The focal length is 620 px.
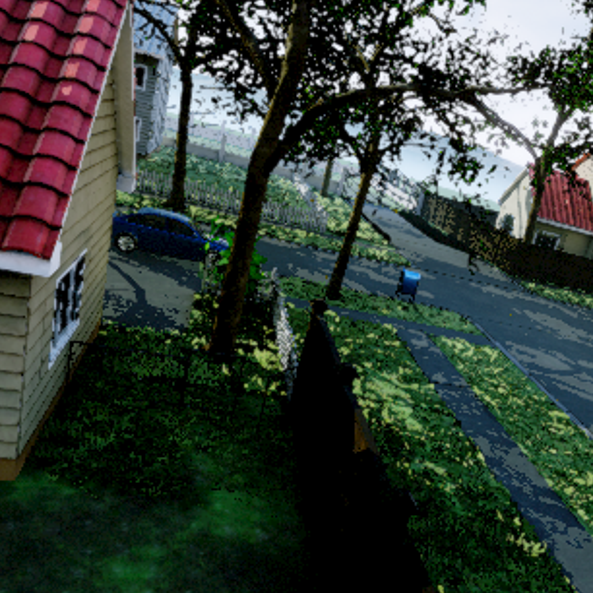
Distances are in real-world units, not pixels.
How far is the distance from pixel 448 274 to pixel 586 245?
17.0m

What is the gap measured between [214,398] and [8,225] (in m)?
5.03

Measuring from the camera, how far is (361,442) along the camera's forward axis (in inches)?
277

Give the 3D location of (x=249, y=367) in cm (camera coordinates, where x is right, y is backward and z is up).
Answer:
(-93, -1374, -157)

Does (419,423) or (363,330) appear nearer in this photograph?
(419,423)

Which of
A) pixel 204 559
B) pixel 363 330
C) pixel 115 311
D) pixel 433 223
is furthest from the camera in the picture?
pixel 433 223

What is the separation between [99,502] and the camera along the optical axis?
8754mm

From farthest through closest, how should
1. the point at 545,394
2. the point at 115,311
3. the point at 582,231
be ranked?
the point at 582,231
the point at 545,394
the point at 115,311

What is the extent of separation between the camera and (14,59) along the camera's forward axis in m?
8.84

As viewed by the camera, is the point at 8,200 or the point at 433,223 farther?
the point at 433,223

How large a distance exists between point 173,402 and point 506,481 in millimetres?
6591

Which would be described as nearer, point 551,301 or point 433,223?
point 551,301

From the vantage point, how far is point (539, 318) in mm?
27125

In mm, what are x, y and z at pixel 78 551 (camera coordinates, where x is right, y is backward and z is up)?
(-2530, -7803, -3078)

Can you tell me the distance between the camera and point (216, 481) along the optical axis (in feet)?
31.8

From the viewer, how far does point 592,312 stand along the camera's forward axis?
1244 inches

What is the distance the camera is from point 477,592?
8.14m

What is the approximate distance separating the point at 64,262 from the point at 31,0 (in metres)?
3.43

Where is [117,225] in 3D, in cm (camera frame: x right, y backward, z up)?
(-549, -2184, 214)

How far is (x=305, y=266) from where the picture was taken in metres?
26.4

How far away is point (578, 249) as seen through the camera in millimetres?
42918

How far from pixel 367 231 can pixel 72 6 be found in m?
30.2

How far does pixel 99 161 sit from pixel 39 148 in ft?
11.5
